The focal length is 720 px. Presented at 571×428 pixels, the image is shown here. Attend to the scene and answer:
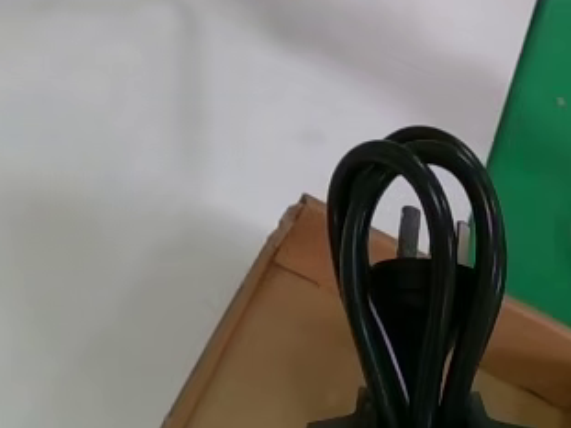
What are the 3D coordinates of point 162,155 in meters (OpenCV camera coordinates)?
(-0.067, -0.033, 0.412)

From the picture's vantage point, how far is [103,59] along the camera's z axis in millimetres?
447

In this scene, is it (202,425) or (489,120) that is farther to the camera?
(489,120)

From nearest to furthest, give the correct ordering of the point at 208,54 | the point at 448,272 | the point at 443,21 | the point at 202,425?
the point at 448,272
the point at 202,425
the point at 208,54
the point at 443,21

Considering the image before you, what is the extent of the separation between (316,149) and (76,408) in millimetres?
201

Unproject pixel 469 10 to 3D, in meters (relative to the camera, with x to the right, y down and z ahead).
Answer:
(0.155, -0.172, 0.583)

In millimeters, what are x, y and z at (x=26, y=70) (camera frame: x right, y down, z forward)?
(-147, -83, 428)

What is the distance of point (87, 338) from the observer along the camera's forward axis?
33.9 cm

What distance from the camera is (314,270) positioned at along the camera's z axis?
36.0 centimetres

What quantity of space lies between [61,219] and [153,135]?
7.5cm

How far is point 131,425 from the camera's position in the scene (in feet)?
1.047

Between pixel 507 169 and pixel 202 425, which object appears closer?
pixel 202 425

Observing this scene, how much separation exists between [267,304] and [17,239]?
122 millimetres

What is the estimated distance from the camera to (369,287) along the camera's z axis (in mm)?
149

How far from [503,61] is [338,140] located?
187 millimetres

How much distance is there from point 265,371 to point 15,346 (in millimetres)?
107

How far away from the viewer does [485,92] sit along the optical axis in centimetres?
51.9

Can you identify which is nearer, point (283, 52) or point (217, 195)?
point (217, 195)

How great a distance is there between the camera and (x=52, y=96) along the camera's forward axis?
0.420 m

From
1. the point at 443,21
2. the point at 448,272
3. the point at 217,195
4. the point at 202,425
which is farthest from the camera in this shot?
the point at 443,21

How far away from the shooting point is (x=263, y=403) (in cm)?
32.9

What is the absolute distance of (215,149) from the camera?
0.424m

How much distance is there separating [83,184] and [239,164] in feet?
0.280
